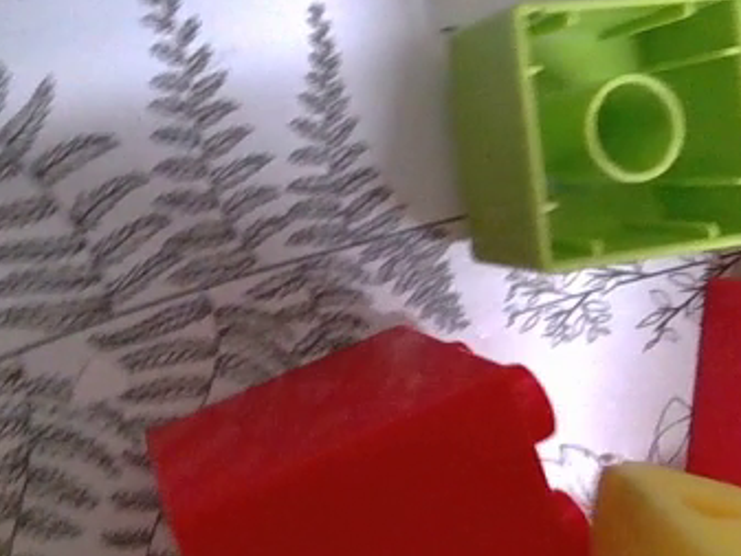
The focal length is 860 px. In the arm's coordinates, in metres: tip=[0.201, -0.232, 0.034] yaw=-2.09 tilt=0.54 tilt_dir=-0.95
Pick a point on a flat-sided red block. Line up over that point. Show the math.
Flat-sided red block: pixel (383, 554)
Spot straight below the gripper: (287, 507)
Offset right in the image ≈ 0.006 m
Offset up in the image ≈ -0.001 m
Image right, in the arm's axes = (cos(yaw), sin(yaw)) = (cos(-2.09), sin(-2.09)) = (-0.496, -0.868)
Image up, in the arm's axes = (-sin(yaw), cos(yaw)) = (0.868, -0.496)
Move = offset right · image right + offset up · image up = 0.006 · (-0.496, -0.868) + (-0.001) · (0.868, -0.496) = (-0.004, -0.005) m
Goal = tip + move = (0.201, -0.232) + (-0.004, -0.005) = (0.197, -0.237) m
Length of the move = √((-0.004)² + (-0.005)²) = 0.006 m
Lined up to begin with (within 0.02 m)? 0.006 < 0.02, so yes
